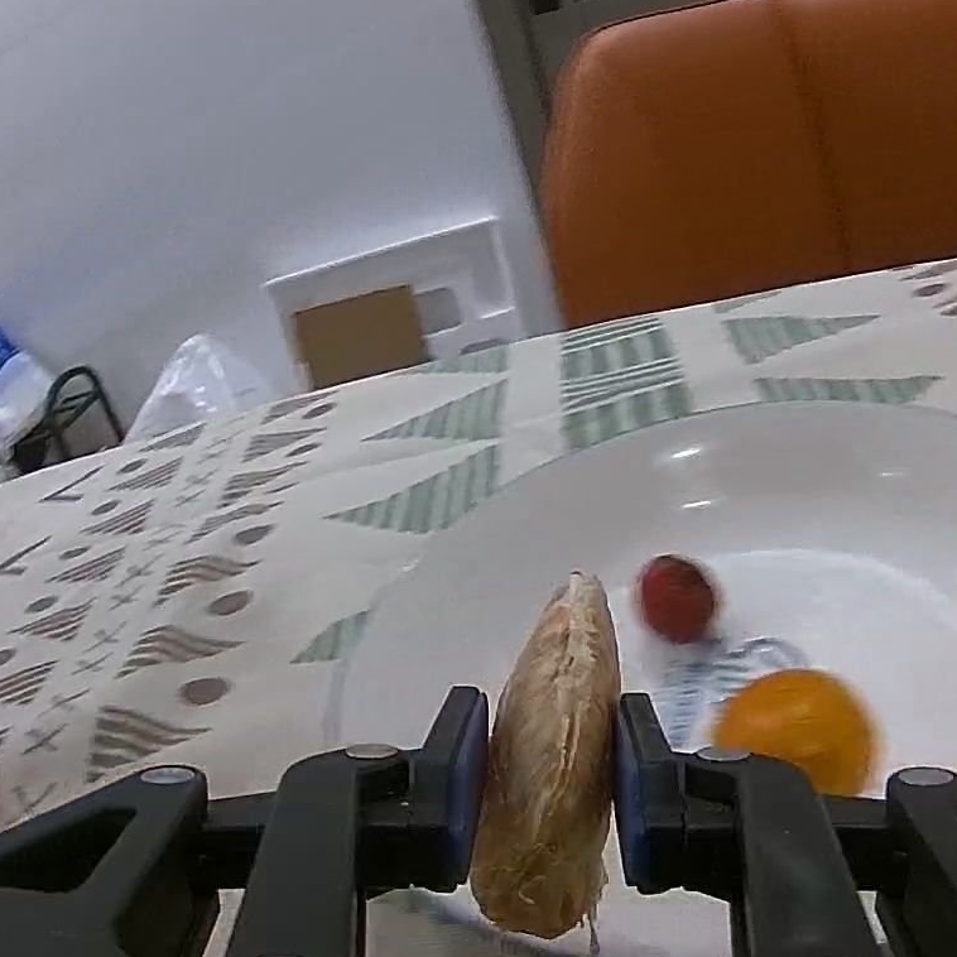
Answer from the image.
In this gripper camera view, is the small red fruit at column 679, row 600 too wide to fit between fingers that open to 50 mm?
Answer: Nope
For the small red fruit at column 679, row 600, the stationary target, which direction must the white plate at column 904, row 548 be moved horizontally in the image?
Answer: Left
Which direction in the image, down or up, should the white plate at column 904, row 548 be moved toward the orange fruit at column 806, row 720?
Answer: Down
